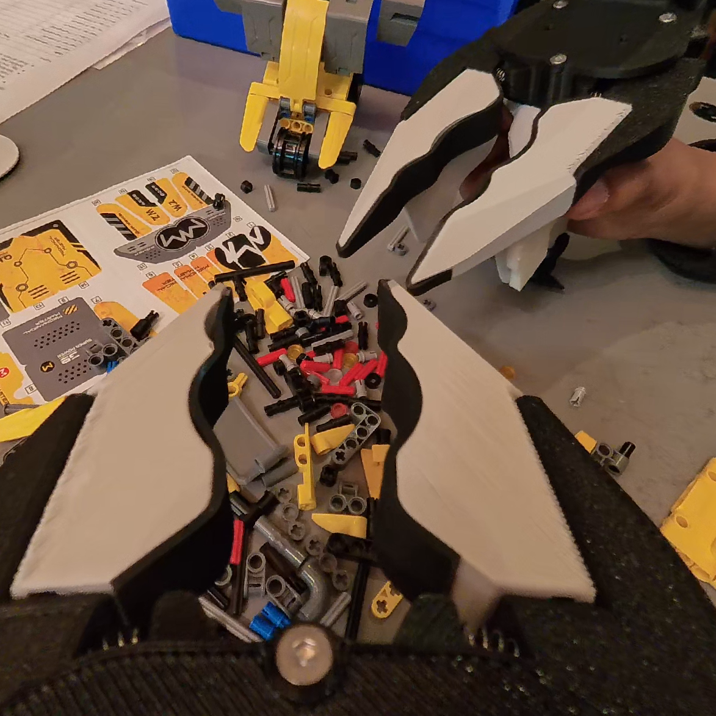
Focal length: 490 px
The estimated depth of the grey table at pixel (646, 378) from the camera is 27.8 centimetres.
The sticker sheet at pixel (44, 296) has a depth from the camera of 24.8 centimetres.
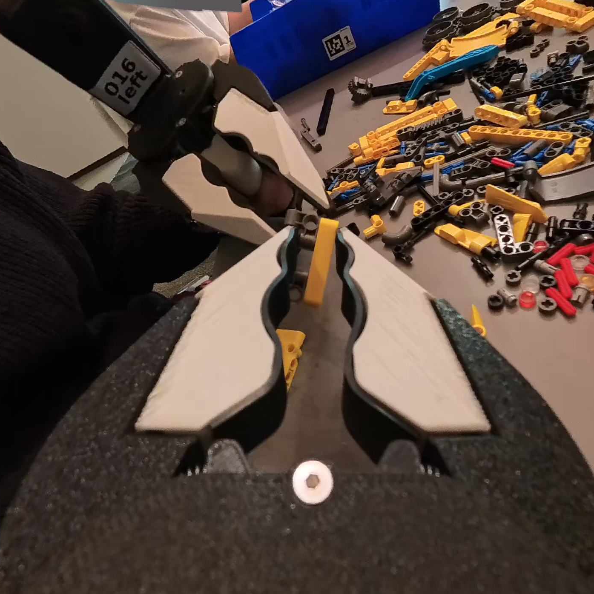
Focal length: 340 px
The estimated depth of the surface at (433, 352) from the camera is 7.8 centimetres.
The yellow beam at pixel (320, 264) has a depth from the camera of 14.7 centimetres.
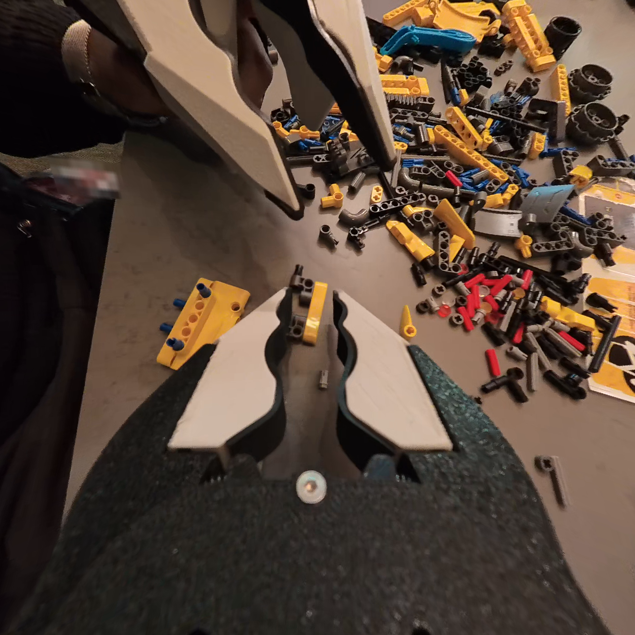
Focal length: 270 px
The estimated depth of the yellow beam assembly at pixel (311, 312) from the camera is 16.0 centimetres.
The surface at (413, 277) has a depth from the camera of 18.1 centimetres.
